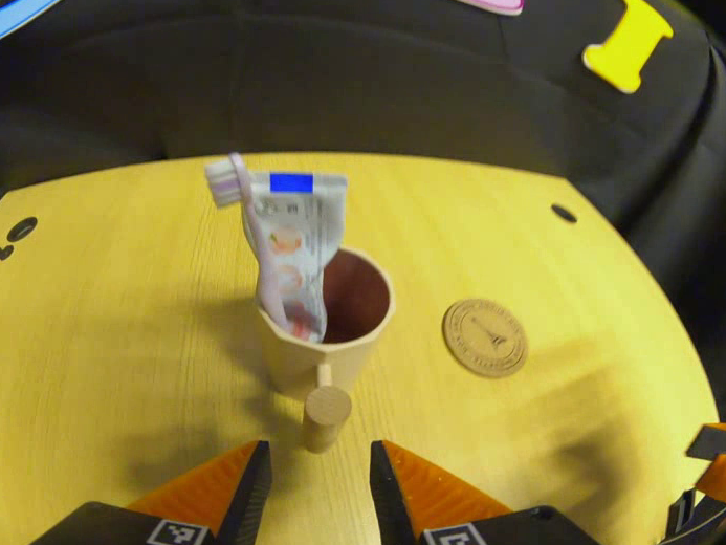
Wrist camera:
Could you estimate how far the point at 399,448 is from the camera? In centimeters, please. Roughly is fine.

That's 13 centimeters.

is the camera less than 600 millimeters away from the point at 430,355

Yes.

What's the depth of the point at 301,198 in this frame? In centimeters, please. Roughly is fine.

13 centimeters.

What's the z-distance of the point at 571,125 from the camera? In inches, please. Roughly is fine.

Depth: 17 inches.

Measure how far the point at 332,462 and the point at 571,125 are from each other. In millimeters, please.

Roughly 633 millimeters.

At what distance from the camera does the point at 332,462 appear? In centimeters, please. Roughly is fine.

About 19 centimeters from the camera.

